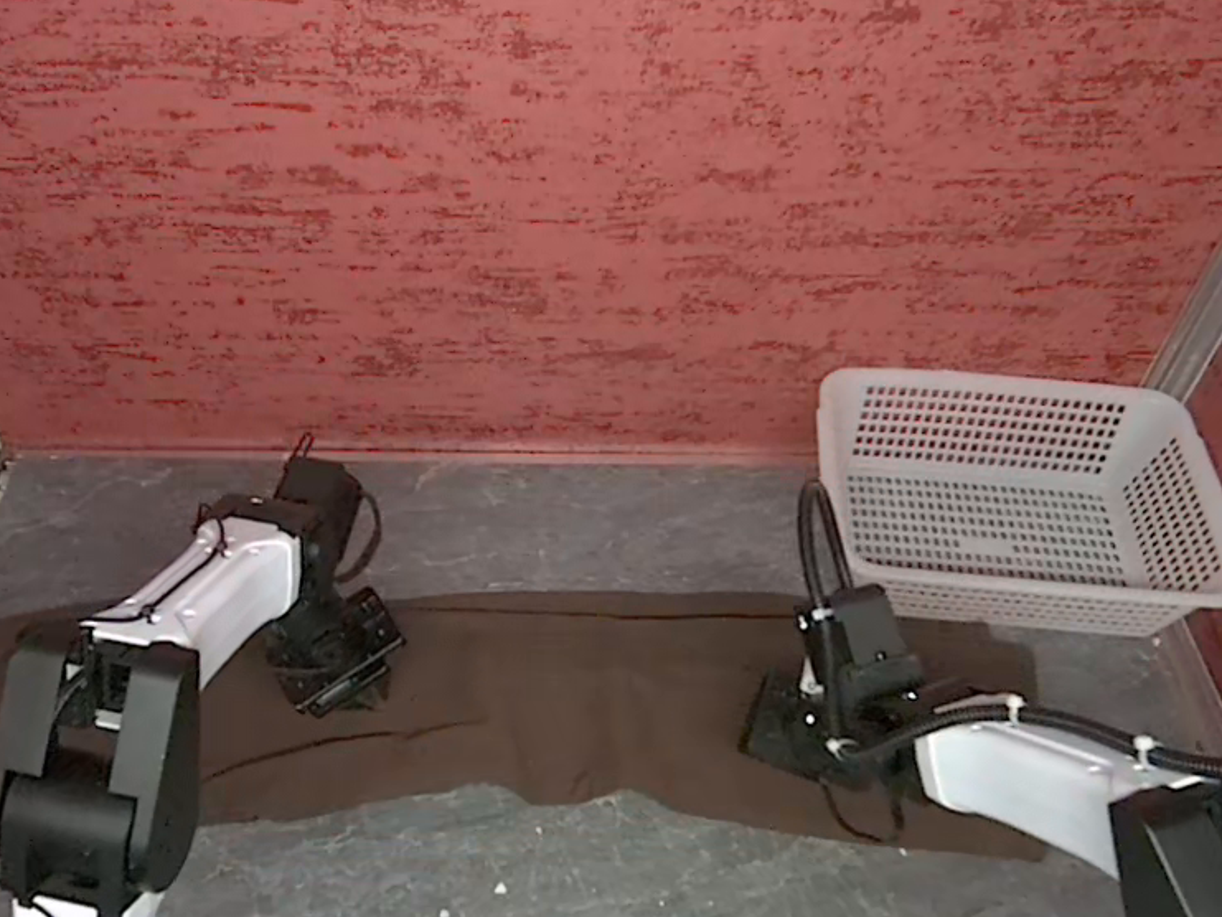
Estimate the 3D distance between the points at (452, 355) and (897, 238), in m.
0.423
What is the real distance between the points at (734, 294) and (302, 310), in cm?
40.5
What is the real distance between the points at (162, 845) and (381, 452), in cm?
72.8
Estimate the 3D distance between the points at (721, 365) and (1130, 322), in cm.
38.8
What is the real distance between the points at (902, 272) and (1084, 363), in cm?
23.9
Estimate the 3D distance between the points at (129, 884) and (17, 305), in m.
0.721
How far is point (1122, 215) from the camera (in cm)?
105.2
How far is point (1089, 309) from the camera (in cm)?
112.7
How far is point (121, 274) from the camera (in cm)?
110.0
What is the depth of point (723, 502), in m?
1.213
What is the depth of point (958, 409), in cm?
118.3
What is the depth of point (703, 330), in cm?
114.2
